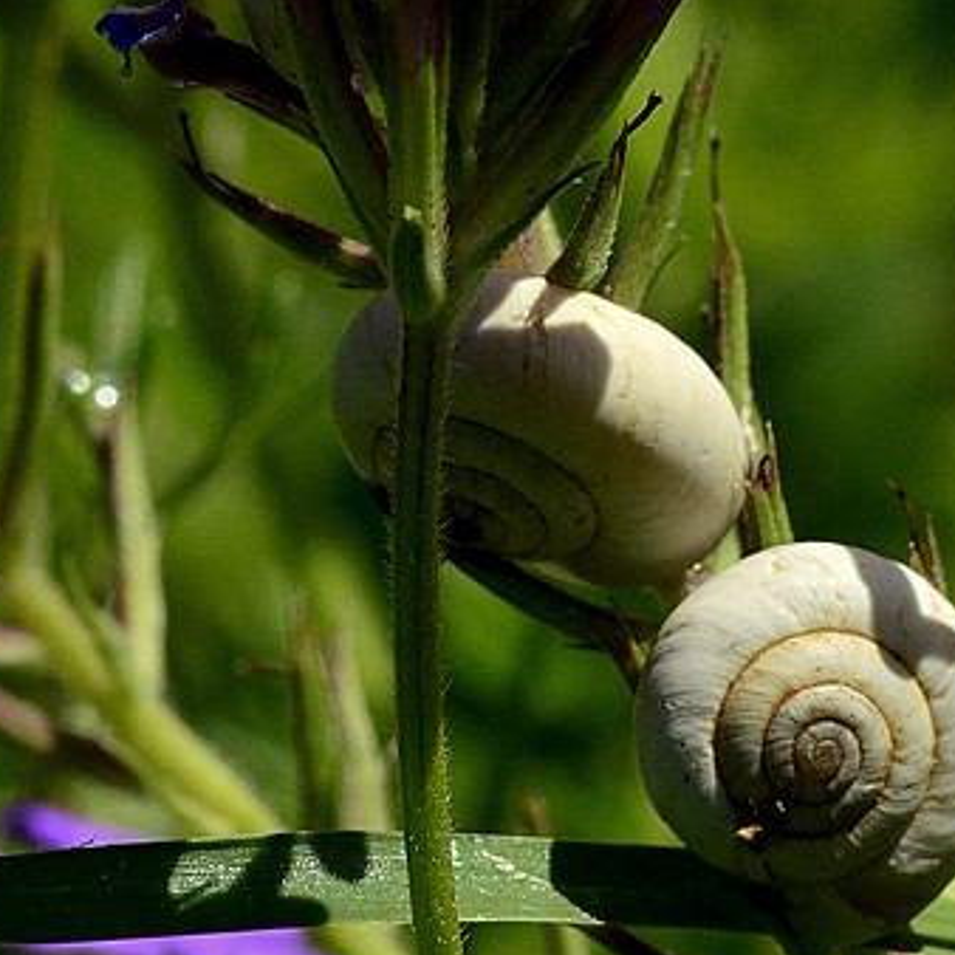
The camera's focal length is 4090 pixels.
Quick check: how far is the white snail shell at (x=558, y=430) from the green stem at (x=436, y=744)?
around 1.2 centimeters
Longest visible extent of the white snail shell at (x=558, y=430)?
around 1.5 centimeters
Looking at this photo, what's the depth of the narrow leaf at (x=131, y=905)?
around 15.0 centimeters
